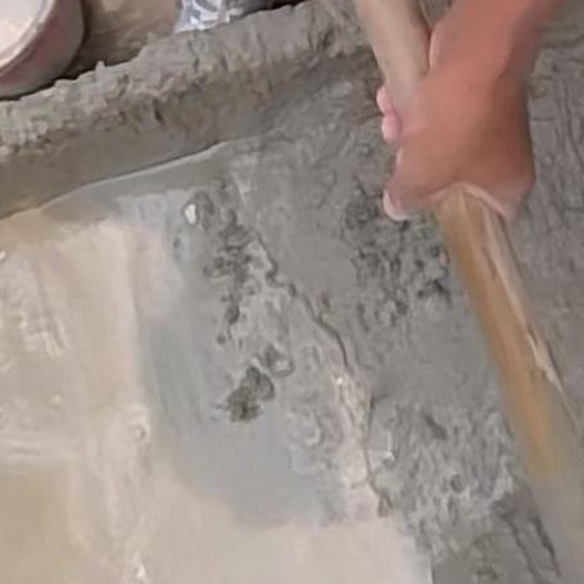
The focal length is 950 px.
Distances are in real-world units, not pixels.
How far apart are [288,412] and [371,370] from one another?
8.7 cm

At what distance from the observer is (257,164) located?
0.943 m

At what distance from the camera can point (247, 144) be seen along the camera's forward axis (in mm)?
950

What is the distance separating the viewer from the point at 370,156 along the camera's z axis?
2.934 feet

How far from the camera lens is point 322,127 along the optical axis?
91.7 centimetres

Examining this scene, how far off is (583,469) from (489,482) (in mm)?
319

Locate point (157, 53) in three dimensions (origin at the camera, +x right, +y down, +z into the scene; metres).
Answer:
(-0.113, -0.202, 0.815)

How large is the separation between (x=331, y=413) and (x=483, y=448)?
14.5cm

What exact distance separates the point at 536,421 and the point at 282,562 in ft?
1.358

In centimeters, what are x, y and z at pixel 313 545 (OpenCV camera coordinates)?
(2.2, 23.1, 90.3)

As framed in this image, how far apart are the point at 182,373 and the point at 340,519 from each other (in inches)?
8.00

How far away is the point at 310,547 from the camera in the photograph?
904 millimetres

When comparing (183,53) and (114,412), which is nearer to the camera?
(183,53)

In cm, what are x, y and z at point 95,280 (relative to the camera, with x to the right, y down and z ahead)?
(-19.1, -1.3, 97.5)

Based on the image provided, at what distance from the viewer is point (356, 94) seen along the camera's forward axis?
899 mm

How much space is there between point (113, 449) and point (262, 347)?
0.175m

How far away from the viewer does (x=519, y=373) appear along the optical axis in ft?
1.790

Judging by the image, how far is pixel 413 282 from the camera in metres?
0.888

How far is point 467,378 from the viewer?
88.4 centimetres

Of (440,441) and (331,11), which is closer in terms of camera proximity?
(331,11)

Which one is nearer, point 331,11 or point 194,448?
point 331,11
